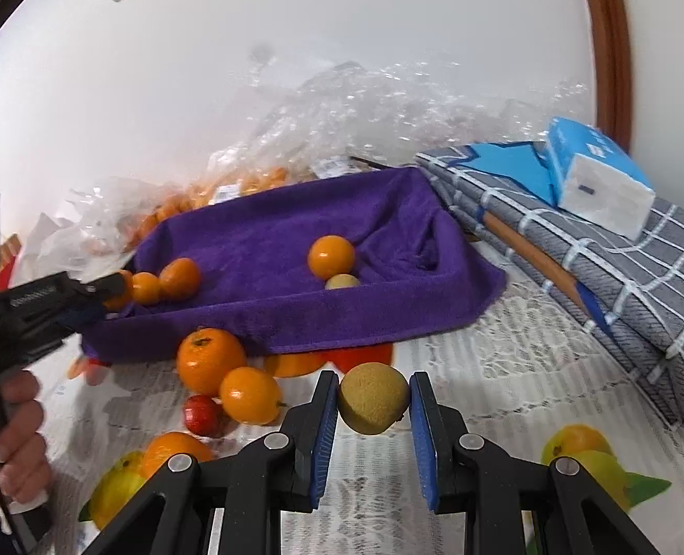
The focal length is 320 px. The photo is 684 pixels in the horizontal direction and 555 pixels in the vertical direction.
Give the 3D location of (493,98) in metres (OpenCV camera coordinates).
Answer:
(0.231, -0.293, 0.411)

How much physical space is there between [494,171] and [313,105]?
0.962ft

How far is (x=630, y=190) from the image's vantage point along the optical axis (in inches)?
6.80

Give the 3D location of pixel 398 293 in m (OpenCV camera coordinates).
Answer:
(0.030, 0.008, 0.171)

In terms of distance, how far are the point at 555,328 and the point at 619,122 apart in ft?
1.66

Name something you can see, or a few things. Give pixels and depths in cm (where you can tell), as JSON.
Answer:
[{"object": "tray", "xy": [285, 253], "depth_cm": 29.0}, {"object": "tissue pack", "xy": [597, 180], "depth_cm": 18.8}, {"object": "folded grey checked cloth", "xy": [628, 268]}, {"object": "small red fruit", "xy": [203, 414], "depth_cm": 15.0}, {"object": "brownish-yellow round fruit", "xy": [374, 399], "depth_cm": 10.0}]

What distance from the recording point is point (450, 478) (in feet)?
0.21

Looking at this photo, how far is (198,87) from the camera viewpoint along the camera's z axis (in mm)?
429

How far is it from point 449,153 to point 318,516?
1.065 feet

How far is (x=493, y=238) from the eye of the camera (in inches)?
9.11

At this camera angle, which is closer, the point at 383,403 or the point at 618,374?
the point at 383,403

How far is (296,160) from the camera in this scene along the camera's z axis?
43.3 cm

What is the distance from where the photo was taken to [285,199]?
0.35 metres

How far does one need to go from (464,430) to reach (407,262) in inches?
6.38

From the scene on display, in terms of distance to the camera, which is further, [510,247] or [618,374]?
[510,247]

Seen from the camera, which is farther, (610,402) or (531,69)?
(531,69)

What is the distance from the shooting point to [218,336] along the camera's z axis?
0.17 meters

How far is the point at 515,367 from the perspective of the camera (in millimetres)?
150
